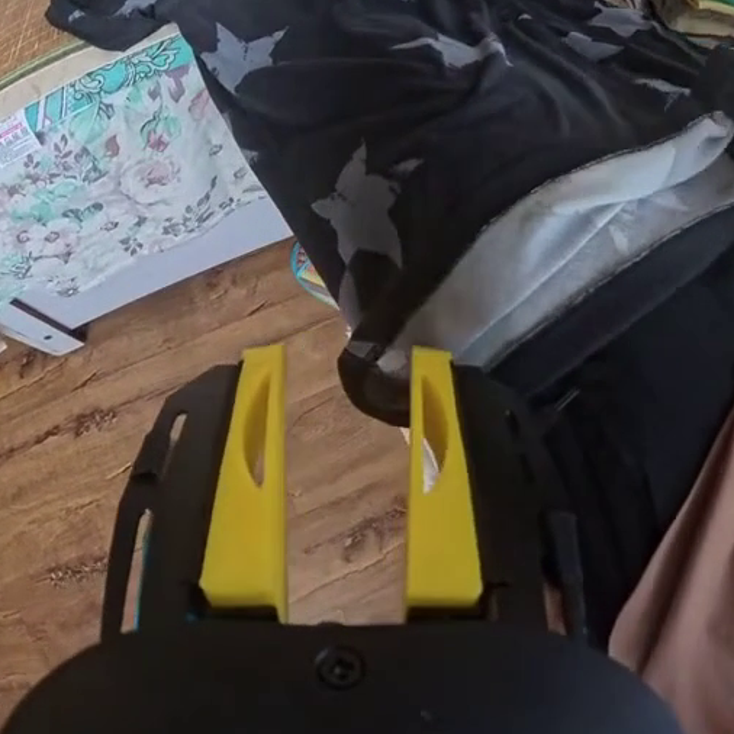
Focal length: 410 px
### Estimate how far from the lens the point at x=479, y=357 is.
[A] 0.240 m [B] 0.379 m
[A] 0.240 m

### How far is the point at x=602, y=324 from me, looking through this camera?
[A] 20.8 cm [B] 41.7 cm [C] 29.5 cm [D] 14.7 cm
[A] 20.8 cm

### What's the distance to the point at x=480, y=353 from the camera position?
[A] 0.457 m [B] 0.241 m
[B] 0.241 m

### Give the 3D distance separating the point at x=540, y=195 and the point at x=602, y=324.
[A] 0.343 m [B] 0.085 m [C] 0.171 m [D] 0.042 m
[B] 0.085 m

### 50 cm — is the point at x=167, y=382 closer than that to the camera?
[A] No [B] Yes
[A] No

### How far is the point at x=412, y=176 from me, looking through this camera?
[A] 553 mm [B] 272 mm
[B] 272 mm

